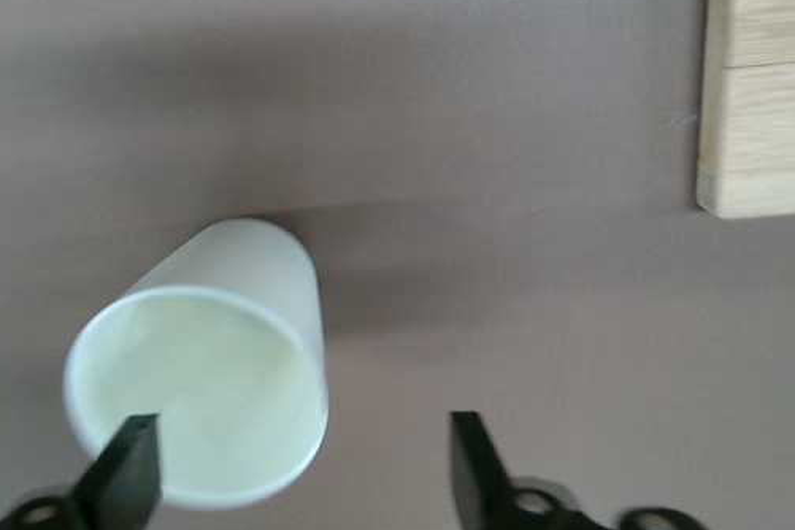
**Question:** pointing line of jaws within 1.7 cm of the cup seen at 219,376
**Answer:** nope

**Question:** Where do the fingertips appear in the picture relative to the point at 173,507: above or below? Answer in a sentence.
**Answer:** The fingertips appear above the point at 173,507 in the picture.

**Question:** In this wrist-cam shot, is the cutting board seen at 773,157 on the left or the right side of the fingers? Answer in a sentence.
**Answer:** To line up with the cutting board seen at 773,157, the gripper must shift right.

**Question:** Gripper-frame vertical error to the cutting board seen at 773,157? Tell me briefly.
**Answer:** It's 7.1 cm up in the gripper's frame.

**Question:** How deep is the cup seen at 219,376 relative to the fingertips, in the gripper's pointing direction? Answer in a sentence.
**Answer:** The forward offset of the cup seen at 219,376 from the gripper's fingertips along the tool axis is 4.8 cm.

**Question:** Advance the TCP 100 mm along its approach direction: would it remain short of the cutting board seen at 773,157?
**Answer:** nope

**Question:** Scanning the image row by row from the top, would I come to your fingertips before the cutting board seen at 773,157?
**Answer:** Nope.

